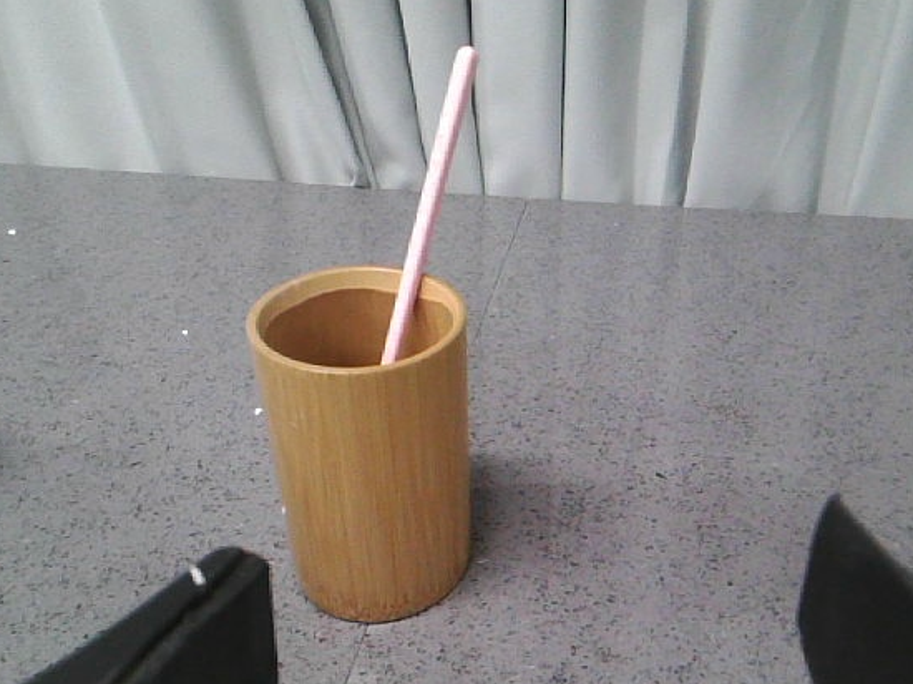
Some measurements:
Question: Which direction in the picture, right or left, would the cup travel if it were pushed directly away from the gripper?
Answer: left

Question: Viewing the camera frame correctly, on which side of the gripper is the cup, right or left?
Answer: left

